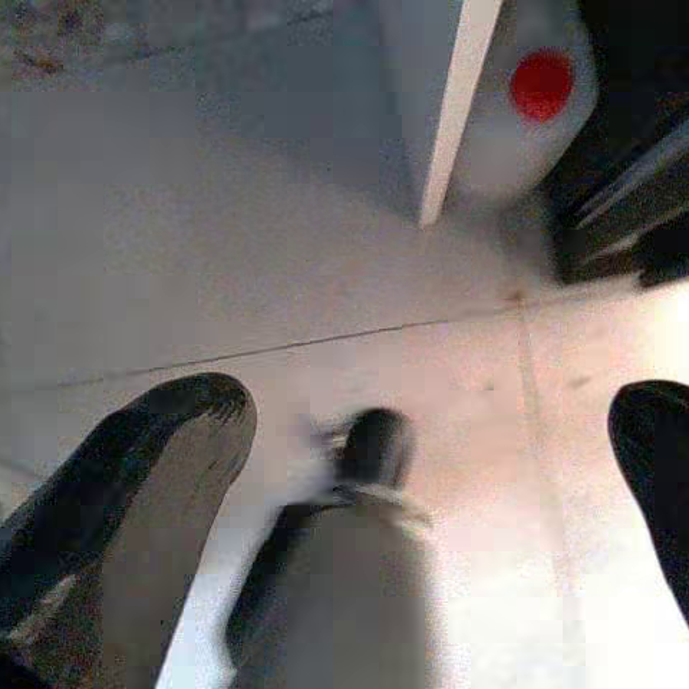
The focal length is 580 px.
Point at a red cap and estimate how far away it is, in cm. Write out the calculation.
Pixel: (523, 95)
Edge pixels: (541, 48), (541, 122)
Size in pixels = 122 - 48 = 74 px
Physical size ≈ 5.3 cm
Depth = focal length · physical size / size in pixels = 580 · 5.3 / 74 = 41.5 cm
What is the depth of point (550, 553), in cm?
60.4
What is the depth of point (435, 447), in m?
0.617
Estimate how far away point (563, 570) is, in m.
0.601
